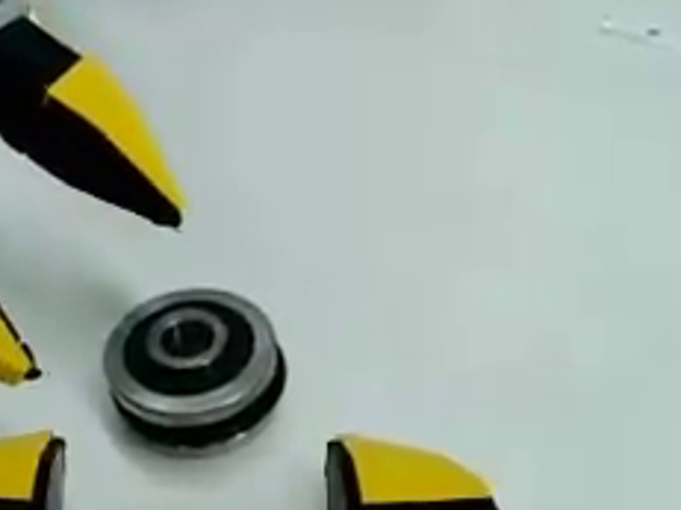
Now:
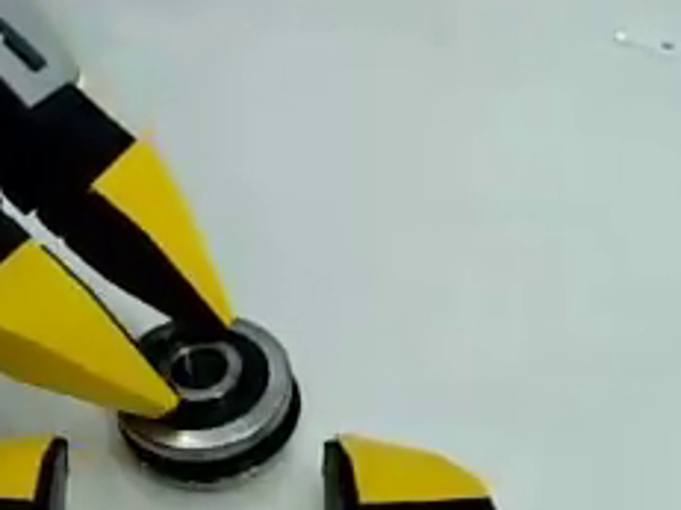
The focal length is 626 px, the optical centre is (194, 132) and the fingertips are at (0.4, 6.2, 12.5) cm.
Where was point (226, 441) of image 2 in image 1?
[214, 406]
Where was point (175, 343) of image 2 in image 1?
[164, 315]
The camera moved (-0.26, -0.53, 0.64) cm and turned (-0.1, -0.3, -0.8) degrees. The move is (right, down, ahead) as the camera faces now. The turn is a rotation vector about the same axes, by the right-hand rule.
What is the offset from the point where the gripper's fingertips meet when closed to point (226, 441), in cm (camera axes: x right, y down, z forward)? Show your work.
In image 1: (214, 406)
Lens distortion: too large to triangulate
Depth by eye ≈ 11.9 cm
Right of the camera ≈ 0.7 cm
Down from the camera ≈ 6.4 cm
Offset = (right, down, depth) - fingertips = (0.7, 6.4, 11.9) - (0.4, 6.2, 12.5) = (0.3, 0.2, -0.6) cm
Between the fingers? yes
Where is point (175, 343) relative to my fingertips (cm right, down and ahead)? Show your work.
In image 1: (164, 315)
Lens distortion: too large to triangulate
Depth by eye ≈ 14.2 cm
Right of the camera ≈ -0.5 cm
Down from the camera ≈ 5.0 cm
Offset = (right, down, depth) - fingertips = (-0.5, 5.0, 14.2) - (0.4, 6.2, 12.5) = (-0.9, -1.2, 1.7) cm
Between the fingers? no
